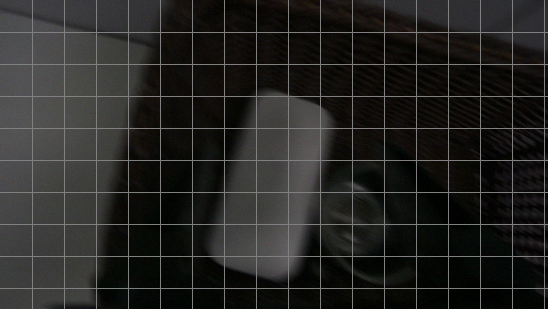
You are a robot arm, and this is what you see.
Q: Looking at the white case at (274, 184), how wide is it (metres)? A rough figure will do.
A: 0.07 m
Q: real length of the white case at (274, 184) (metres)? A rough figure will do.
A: 0.13 m
